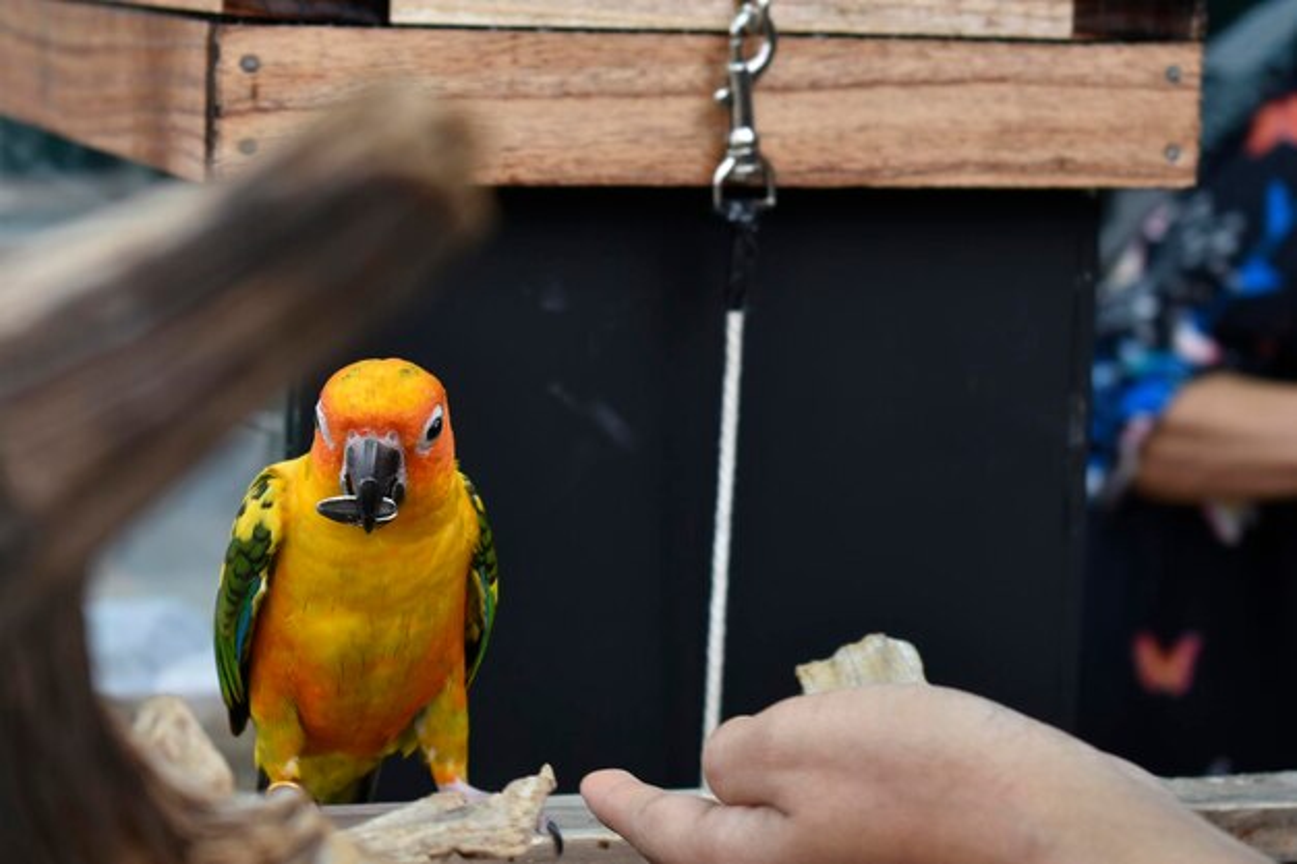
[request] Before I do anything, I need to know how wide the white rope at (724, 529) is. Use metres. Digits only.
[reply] 0.006
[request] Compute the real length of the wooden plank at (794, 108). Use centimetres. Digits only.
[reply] 47.9
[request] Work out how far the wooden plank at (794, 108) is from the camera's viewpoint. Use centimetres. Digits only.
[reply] 151.3
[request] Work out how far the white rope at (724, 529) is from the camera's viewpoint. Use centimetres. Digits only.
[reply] 146.6
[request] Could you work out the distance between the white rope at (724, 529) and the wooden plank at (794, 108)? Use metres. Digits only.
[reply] 0.214
